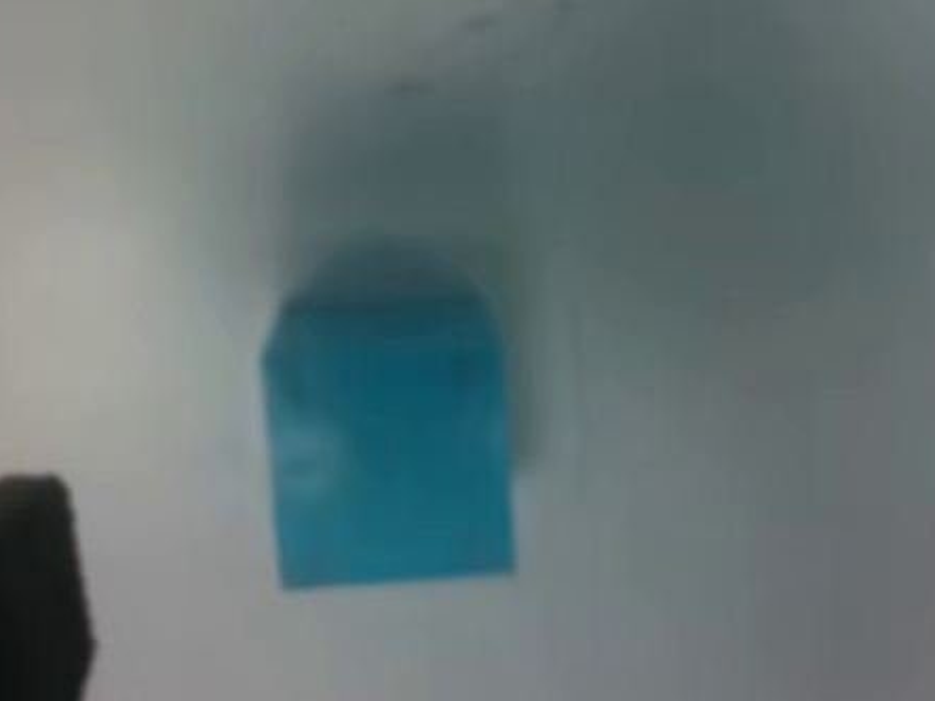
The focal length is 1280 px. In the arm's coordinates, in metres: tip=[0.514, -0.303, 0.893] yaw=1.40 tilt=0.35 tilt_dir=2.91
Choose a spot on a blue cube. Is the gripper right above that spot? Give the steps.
Blue cube: pixel (391, 433)
Where the gripper would land: (471, 357)
Gap right in the picture ~ -0.014 m
Gap up in the picture ~ -0.013 m
Picture right, in the arm's axes = (cos(yaw), sin(yaw)) = (cos(1.40), sin(1.40)) = (0.170, 0.985)
Picture up, in the arm's axes = (-sin(yaw), cos(yaw)) = (-0.985, 0.170)
Move = gap right * picture right + gap up * picture up = -0.014 * (0.170, 0.985) + (-0.013) * (-0.985, 0.170) = (0.010, -0.016) m
Goal = tip + move = (0.514, -0.303) + (0.010, -0.016) = (0.524, -0.319) m
Length of the move = sqrt(0.010**2 + (-0.016)**2) = 0.019 m
Lined up (within 0.02 m)? 0.019 < 0.02, so yes
